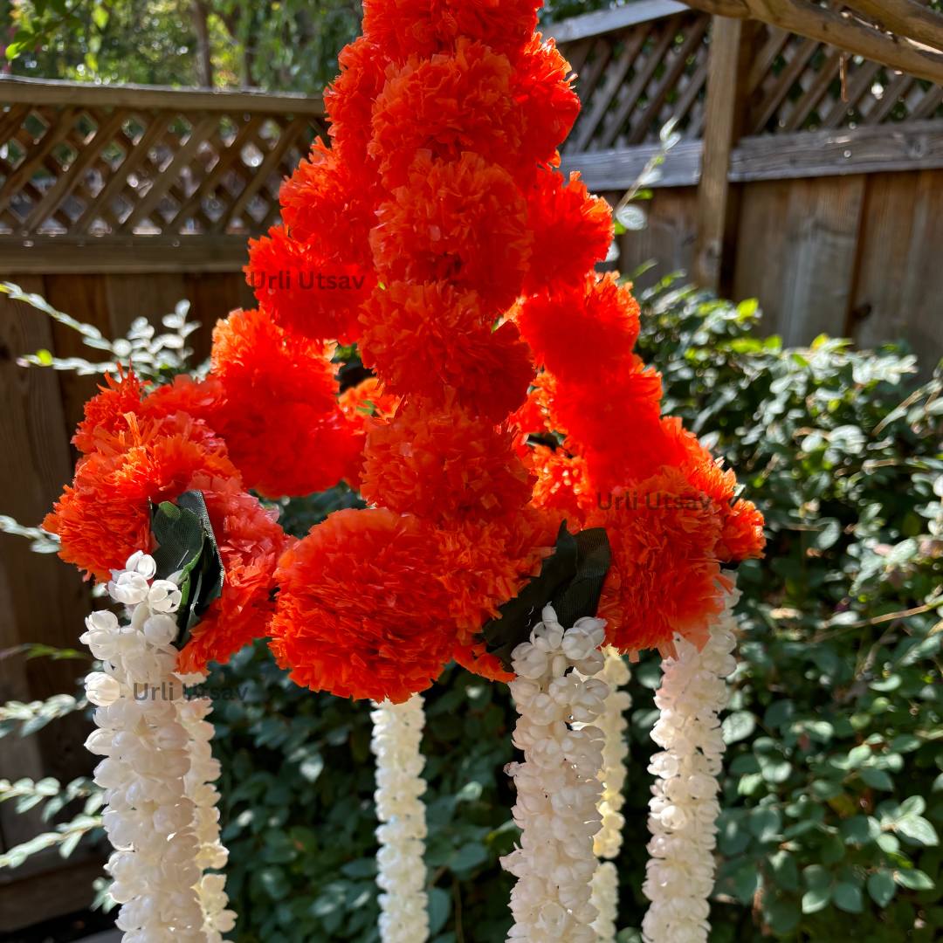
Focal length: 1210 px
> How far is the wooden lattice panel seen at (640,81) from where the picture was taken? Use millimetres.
It's 2847 mm away.
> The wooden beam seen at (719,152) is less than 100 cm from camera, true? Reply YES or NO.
NO
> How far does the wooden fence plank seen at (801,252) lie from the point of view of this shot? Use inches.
The wooden fence plank seen at (801,252) sits about 98.6 in away.
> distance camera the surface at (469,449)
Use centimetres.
136.1 cm or so.
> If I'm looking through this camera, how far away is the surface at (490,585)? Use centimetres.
Its depth is about 133.4 cm.
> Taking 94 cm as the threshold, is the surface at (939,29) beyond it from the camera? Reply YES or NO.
YES
